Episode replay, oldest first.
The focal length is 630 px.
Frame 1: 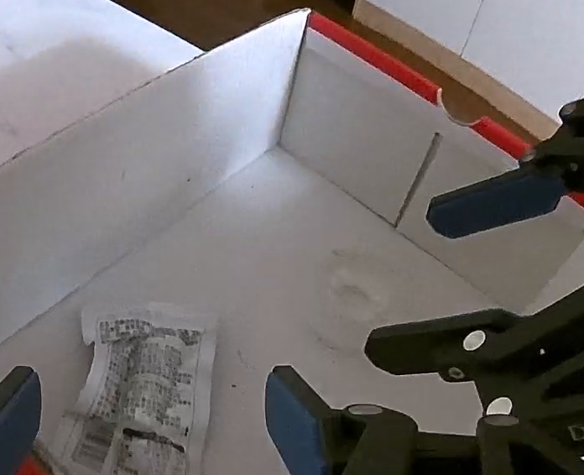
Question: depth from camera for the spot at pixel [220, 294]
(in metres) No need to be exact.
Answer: 0.34 m.

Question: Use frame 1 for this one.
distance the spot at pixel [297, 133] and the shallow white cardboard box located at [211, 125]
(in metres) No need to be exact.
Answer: 0.08 m.

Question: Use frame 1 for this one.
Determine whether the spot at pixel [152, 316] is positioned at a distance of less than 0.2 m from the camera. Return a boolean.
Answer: False

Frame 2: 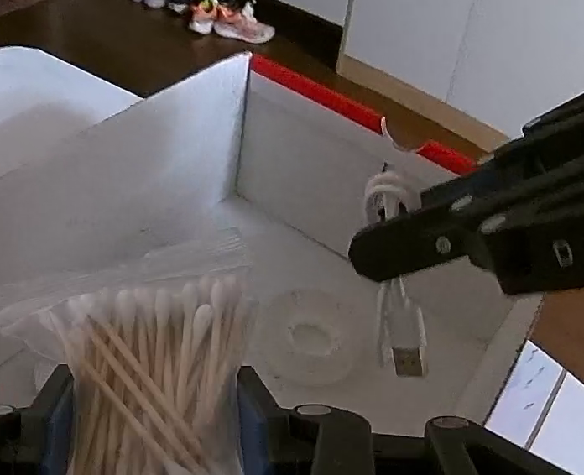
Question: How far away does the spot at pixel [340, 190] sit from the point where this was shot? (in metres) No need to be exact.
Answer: 0.38 m.

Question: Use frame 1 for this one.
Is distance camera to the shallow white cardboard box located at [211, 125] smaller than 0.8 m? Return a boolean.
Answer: True

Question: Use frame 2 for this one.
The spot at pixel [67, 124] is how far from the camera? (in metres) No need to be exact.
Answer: 0.47 m.

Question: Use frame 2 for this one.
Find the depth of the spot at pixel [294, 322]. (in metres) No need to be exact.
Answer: 0.36 m.

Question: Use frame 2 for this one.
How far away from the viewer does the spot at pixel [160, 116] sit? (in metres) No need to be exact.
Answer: 0.33 m.

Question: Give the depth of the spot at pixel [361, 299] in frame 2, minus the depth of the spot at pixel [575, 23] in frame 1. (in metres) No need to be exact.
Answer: -1.21 m.

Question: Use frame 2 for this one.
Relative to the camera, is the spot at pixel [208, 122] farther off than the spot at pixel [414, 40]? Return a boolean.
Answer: False

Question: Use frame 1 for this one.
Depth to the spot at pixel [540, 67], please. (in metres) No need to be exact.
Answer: 1.73 m.

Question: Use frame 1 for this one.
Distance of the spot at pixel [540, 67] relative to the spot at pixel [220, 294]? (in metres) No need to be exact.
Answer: 1.69 m.

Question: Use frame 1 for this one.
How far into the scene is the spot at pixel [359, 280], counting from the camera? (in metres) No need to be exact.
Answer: 0.37 m.

